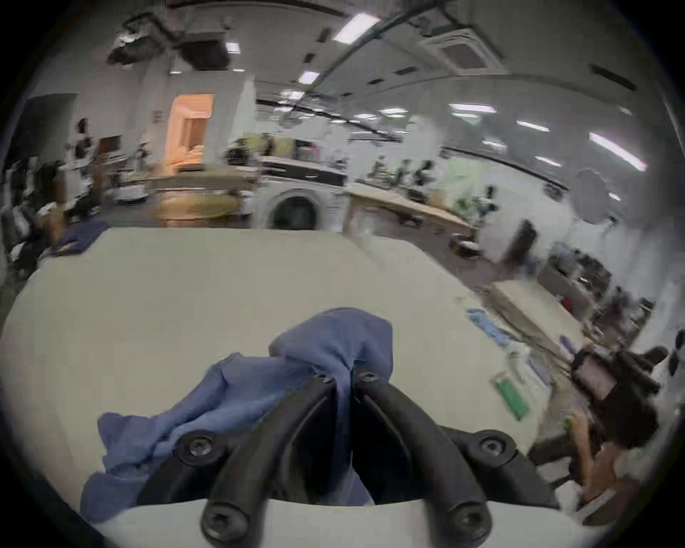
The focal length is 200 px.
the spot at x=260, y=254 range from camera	66 centimetres
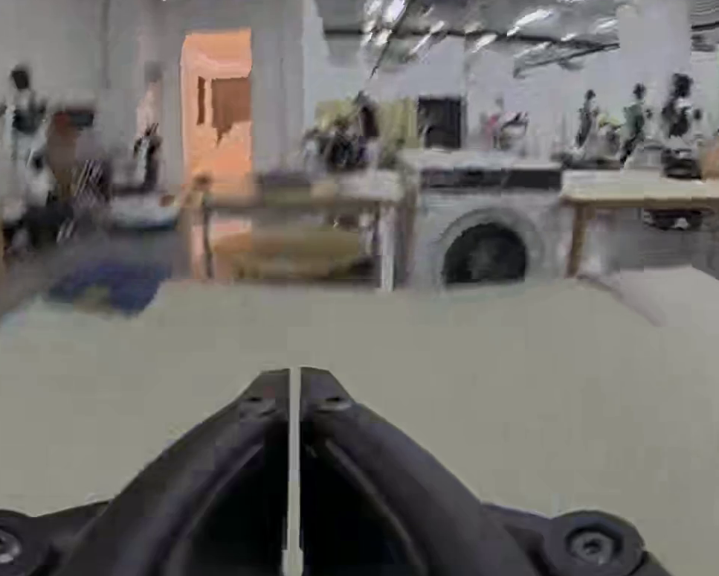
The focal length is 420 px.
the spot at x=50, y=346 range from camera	70 centimetres
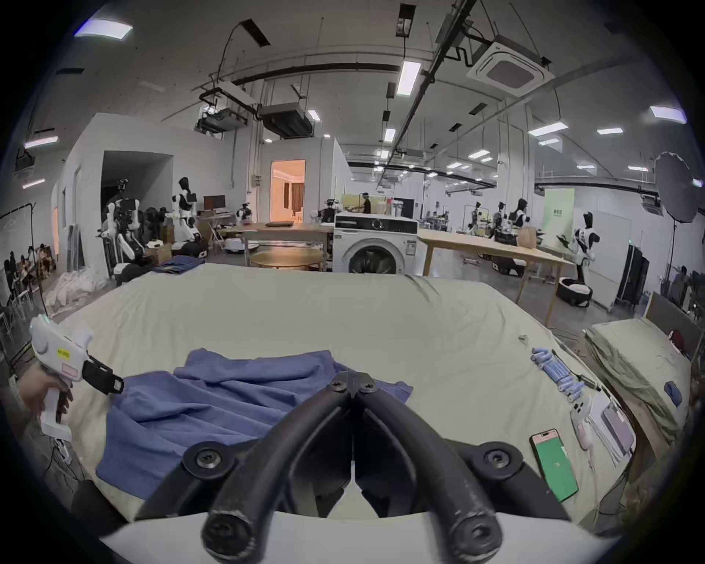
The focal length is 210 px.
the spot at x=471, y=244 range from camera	133 centimetres
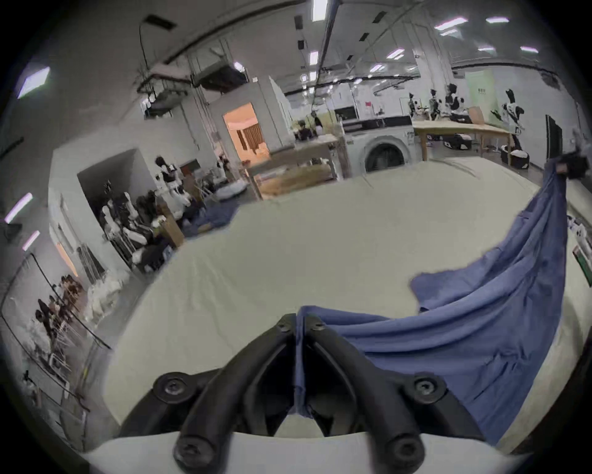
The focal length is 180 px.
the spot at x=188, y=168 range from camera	421 centimetres
